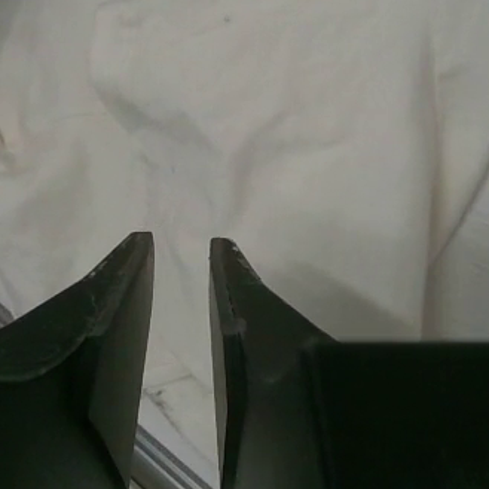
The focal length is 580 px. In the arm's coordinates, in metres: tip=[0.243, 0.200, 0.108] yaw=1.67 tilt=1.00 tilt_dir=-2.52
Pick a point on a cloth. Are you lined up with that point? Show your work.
Cloth: at (277, 75)
Spot straight below the gripper: (307, 226)
Error right in the picture ≈ -0.010 m
Error up in the picture ≈ 0.052 m
Picture right, in the arm's axes = (cos(yaw), sin(yaw)) = (cos(1.67), sin(1.67)) = (-0.099, 0.995)
Picture up, in the arm's axes = (-sin(yaw), cos(yaw)) = (-0.995, -0.099)
Move = error right · picture right + error up · picture up = -0.010 · (-0.099, 0.995) + 0.052 · (-0.995, -0.099) = (-0.051, -0.015) m
New position = tip + move = (0.243, 0.200) + (-0.051, -0.015) = (0.192, 0.185) m
Distance to move = √((-0.051)² + (-0.015)²) = 0.053 m
Lined up (within 0.02 m)? 0.053 ≥ 0.02, so no
